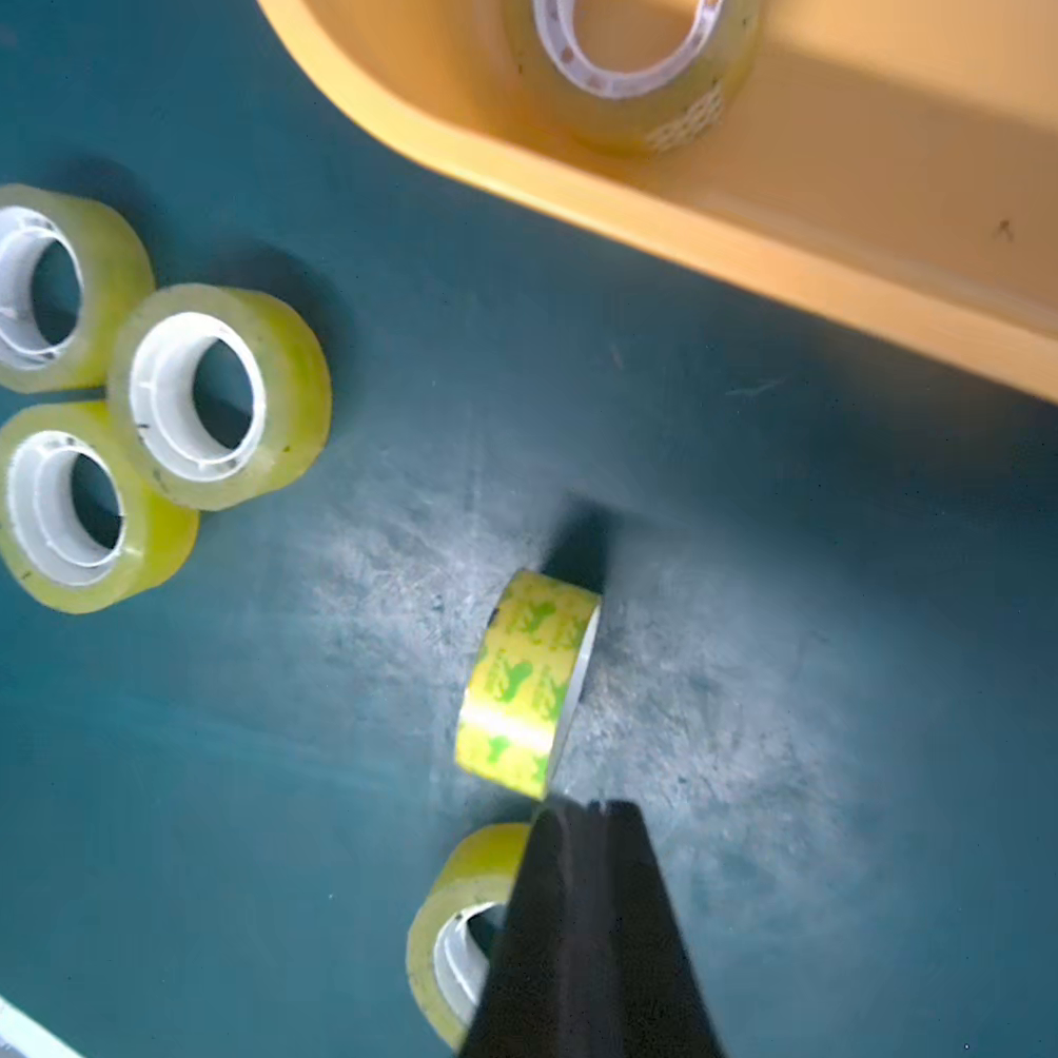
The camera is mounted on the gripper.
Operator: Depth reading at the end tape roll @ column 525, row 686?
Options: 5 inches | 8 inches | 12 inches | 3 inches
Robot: 5 inches
